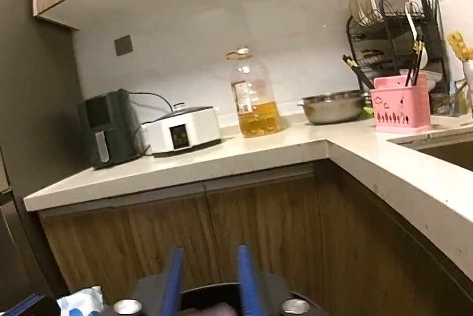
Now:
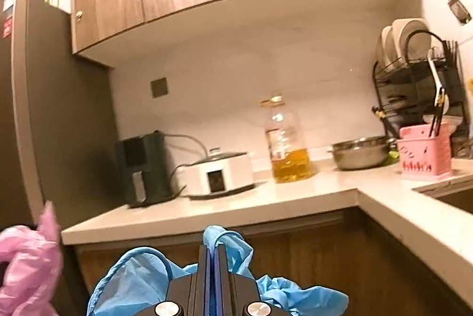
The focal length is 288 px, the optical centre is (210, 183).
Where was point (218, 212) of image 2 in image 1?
[181, 166]
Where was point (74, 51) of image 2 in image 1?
[35, 14]
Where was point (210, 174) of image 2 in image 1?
[173, 129]
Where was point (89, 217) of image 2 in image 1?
[52, 182]
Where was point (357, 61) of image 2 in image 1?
[330, 17]
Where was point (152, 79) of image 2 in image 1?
[116, 37]
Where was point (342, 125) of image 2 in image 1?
[314, 81]
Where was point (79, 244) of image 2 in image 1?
[43, 209]
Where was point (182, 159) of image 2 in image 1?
[146, 116]
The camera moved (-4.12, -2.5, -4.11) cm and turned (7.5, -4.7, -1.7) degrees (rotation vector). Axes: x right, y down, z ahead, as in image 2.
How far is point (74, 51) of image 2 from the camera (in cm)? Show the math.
Match in image 1: (35, 14)
Lens distortion: too large to triangulate
Estimated depth ≈ 107.4 cm
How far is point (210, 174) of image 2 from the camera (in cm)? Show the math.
Match in image 1: (173, 129)
Lens distortion: small
With the camera's turn undone = (173, 129) rotated by (-7.5, 4.7, 1.7) degrees = (198, 167)
Shift in x = 198 - 210 = -12 px
Pixels from centre = 198 - 210 = -12 px
Depth = (focal length · move right - pixels from centre · move ahead) / shift = (288 · (-4.12) - (-12) · (-4.11)) / (-12) = (-1186.56 - 49.32) / (-12) = -1235.88 / (-12) = 103.0 cm
